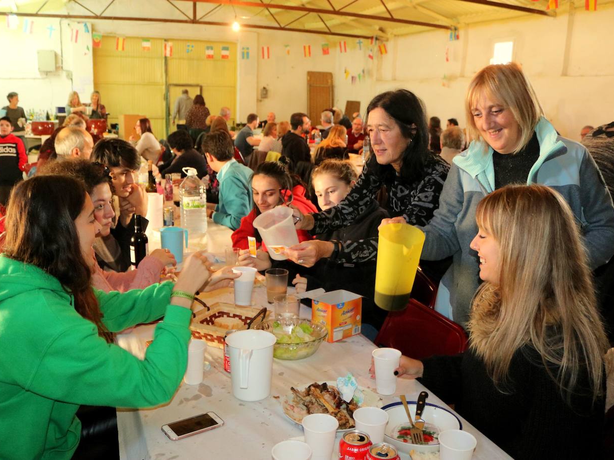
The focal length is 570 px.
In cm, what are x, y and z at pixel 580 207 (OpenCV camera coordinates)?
(100, -8, 208)

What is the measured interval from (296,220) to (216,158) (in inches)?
95.0

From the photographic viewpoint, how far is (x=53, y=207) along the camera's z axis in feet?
4.79

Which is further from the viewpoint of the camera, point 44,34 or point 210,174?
point 44,34

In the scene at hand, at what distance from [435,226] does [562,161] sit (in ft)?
1.78

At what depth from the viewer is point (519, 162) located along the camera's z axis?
221cm

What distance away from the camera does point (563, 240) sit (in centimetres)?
154

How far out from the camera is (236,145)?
9.35 m

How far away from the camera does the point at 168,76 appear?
15.5m

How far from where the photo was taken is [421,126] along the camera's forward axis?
2.47 m

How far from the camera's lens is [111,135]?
1071 centimetres

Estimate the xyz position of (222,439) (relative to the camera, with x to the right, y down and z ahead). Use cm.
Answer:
(-21, 51, 139)

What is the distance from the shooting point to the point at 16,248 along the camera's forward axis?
145cm

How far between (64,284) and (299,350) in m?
0.73

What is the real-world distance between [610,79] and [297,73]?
10015mm

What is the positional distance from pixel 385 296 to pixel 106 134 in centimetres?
976

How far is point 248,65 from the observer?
16.4 m

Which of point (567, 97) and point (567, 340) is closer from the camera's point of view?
point (567, 340)

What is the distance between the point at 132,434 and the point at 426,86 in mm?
13512

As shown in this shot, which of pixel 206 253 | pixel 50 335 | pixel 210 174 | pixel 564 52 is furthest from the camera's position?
pixel 564 52

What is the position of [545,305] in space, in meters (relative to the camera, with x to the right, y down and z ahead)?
(0.64, 0.20, 1.54)

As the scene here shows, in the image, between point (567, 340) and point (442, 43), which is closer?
point (567, 340)

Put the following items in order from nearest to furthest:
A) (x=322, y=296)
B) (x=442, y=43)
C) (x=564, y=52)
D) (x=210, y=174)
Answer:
(x=322, y=296)
(x=210, y=174)
(x=564, y=52)
(x=442, y=43)
